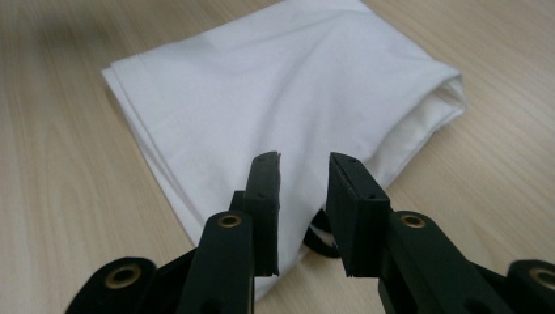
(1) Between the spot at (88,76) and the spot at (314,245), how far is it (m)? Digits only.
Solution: 0.208
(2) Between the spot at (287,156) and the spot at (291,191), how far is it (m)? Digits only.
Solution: 0.020
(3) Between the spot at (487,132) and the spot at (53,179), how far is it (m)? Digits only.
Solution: 0.286
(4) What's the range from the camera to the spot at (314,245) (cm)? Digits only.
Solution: 15.3
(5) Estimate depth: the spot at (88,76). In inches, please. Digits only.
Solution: 8.5
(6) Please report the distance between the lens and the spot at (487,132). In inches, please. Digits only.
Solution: 7.7
